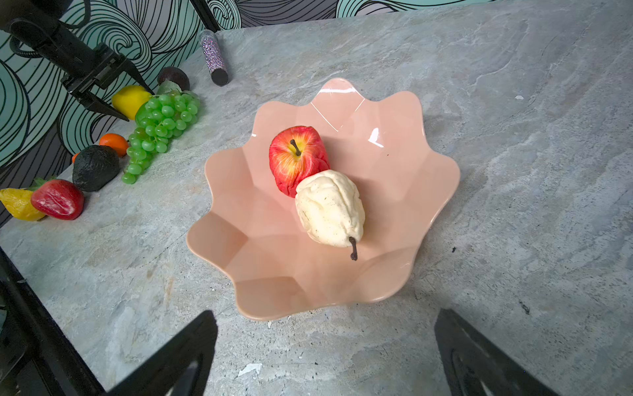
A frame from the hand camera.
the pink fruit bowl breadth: 22.0 centimeters
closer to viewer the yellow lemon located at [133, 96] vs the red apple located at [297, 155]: the red apple
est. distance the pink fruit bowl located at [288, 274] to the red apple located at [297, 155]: 10.6 centimeters
